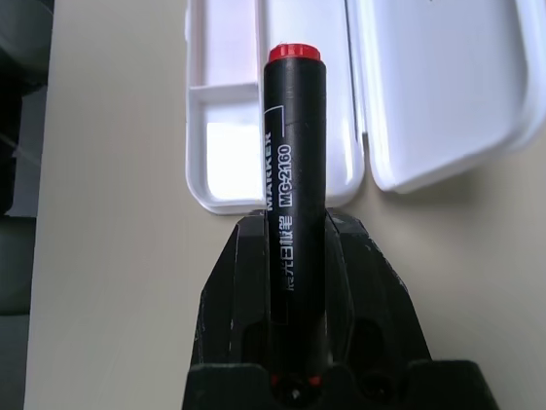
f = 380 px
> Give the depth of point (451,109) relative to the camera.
The depth is 0.130 m.
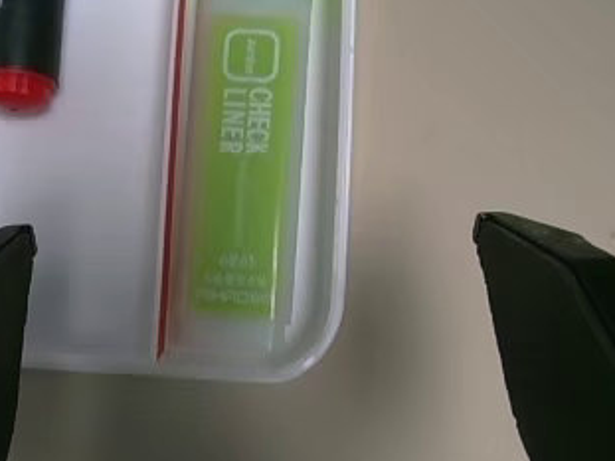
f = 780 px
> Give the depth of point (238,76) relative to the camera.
The depth is 0.163 m.
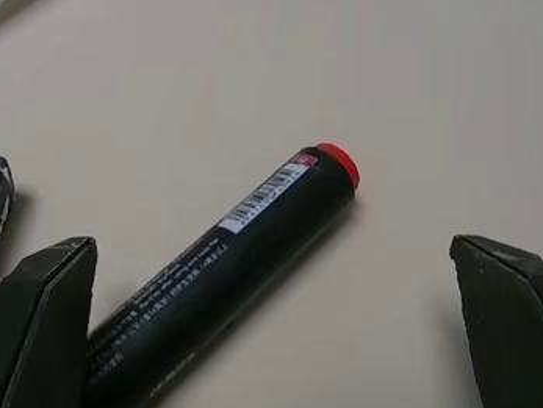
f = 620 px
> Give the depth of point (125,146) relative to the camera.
The depth is 0.157 m.
